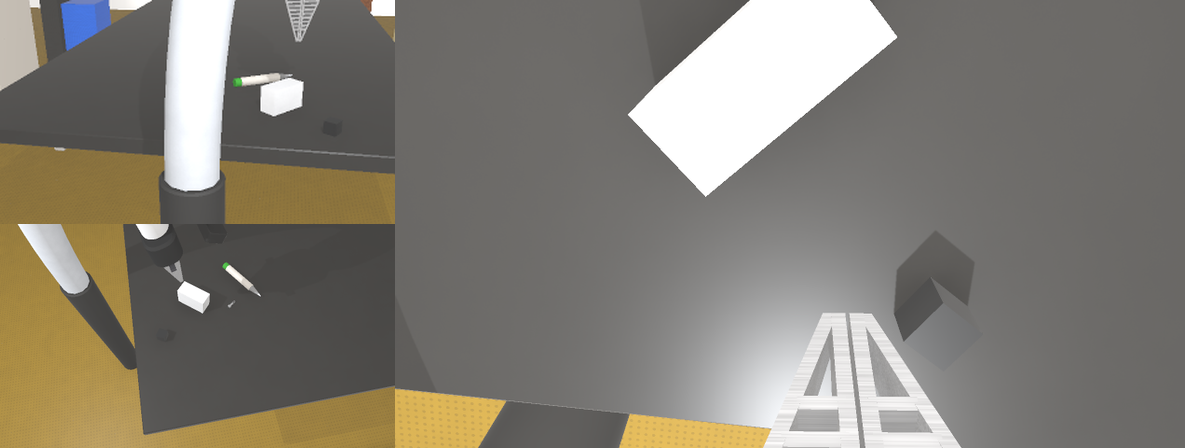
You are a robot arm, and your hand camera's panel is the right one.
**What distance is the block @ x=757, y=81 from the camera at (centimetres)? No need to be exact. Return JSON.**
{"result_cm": 20}

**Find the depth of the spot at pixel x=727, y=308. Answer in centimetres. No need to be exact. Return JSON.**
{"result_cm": 28}

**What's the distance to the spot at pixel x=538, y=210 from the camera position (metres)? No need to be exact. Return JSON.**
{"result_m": 0.26}

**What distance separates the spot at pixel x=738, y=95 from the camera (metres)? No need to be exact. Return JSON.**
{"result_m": 0.20}

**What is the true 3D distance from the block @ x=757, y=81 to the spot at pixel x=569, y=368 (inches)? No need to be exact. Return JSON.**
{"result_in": 7}

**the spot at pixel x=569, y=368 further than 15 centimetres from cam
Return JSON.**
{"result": true}

